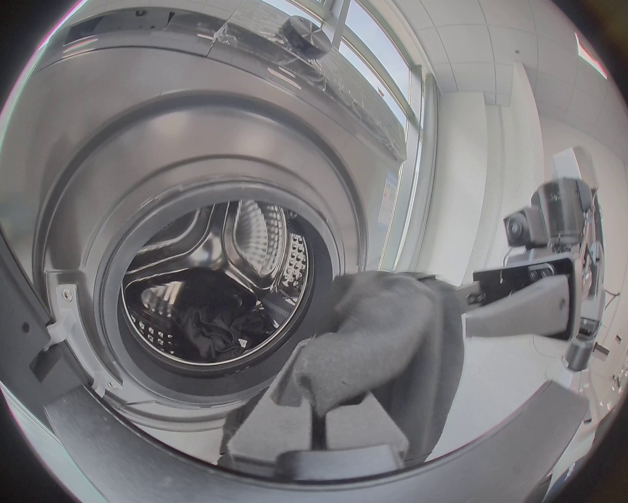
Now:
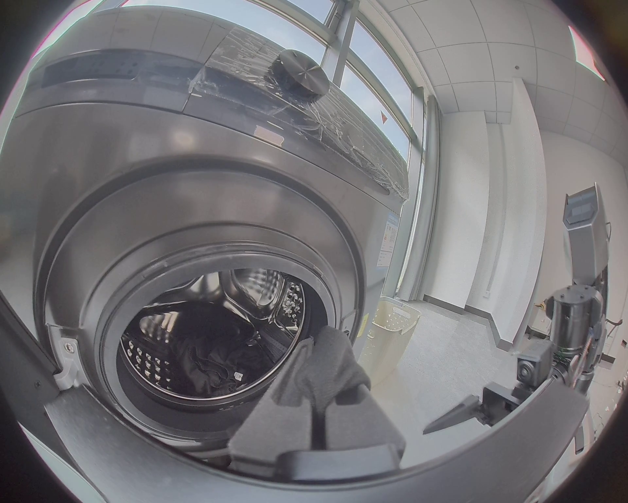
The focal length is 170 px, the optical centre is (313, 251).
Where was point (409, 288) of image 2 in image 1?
[407, 262]
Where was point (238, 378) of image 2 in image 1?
[243, 345]
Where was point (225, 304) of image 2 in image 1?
[227, 272]
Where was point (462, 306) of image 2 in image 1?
[458, 285]
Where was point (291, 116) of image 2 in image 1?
[298, 67]
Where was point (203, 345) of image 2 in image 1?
[207, 312]
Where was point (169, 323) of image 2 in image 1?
[172, 295]
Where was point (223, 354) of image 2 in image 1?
[227, 320]
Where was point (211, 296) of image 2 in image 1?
[213, 264]
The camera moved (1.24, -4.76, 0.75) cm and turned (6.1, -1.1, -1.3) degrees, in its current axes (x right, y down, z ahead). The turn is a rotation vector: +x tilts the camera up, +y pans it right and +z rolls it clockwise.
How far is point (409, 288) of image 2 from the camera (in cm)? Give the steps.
Match in image 1: (407, 262)
Lens distortion: too large to triangulate
Depth by eye ≈ 190.7 cm
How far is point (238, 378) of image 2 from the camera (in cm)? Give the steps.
Match in image 1: (243, 345)
Lens distortion: too large to triangulate
Depth by eye ≈ 33.0 cm
